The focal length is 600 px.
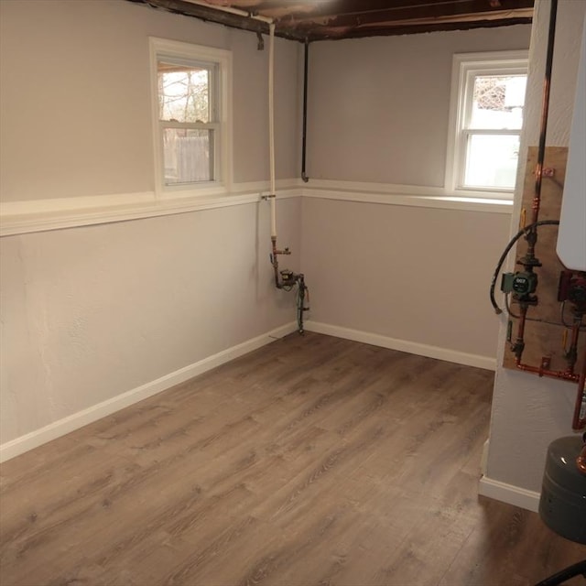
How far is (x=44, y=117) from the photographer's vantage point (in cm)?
304

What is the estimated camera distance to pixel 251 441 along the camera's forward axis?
3.30 metres

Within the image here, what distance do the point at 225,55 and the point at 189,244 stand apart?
1.32 m

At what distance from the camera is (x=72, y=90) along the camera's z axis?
3146mm

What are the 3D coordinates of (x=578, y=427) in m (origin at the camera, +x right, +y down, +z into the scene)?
(1.15, 0.54, 2.42)

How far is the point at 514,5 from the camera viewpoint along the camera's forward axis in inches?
135

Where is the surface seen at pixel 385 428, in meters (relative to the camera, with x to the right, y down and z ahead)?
(0.53, 0.78, 3.49)

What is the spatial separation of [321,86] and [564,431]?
3.26m

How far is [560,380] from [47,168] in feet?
8.74

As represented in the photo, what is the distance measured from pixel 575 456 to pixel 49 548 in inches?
80.7

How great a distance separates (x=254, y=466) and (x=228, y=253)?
173cm

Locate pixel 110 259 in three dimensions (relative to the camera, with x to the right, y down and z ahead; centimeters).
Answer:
(-104, -19, 341)

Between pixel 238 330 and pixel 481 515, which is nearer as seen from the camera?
pixel 481 515

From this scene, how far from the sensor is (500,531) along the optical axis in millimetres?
2561

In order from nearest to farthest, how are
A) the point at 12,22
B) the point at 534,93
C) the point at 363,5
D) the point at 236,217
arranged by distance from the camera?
the point at 534,93, the point at 12,22, the point at 363,5, the point at 236,217

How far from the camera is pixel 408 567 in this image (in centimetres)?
234

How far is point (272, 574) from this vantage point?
2299 mm

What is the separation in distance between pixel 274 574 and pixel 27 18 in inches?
108

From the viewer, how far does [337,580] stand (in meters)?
2.27

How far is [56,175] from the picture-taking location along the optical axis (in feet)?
10.3

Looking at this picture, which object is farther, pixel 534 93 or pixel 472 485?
pixel 472 485

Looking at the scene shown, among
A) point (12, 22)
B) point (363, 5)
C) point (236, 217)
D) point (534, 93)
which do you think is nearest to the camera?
point (534, 93)

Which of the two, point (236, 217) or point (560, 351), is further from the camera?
point (236, 217)
